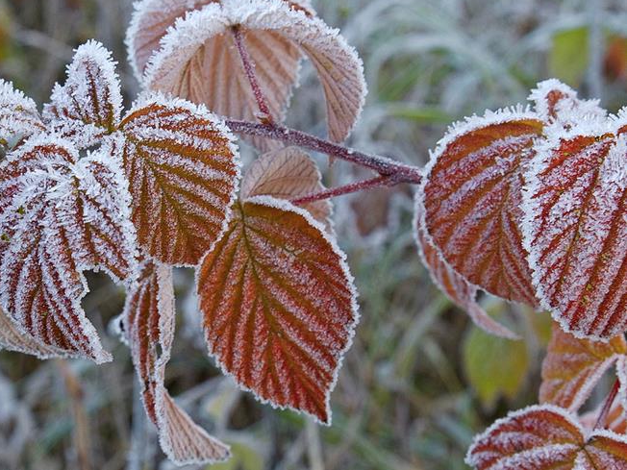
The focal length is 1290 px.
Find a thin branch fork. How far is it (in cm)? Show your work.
Position in the image: (331, 150)
Opposite edges: (225, 119), (419, 177)
Span in the image = √((419 - 225)² + (177 - 119)²) = 202 px
True span ≈ 5.5 cm
Distance from the camera = focal length · true span / span in the image = 1290 · 5.5 / 202 = 35.1 cm
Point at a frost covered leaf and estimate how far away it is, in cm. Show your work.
Position in the image: (279, 306)
Opposite edges: (258, 196), (300, 409)
Span in the image = √((300 - 258)² + (409 - 196)²) = 217 px
True span ≈ 5.7 cm
Distance from the camera = focal length · true span / span in the image = 1290 · 5.7 / 217 = 33.9 cm
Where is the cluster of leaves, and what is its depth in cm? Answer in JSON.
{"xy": [157, 199], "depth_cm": 31.8}
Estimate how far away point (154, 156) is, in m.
0.317
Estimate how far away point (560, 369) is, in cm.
37.7
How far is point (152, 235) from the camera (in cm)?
31.8
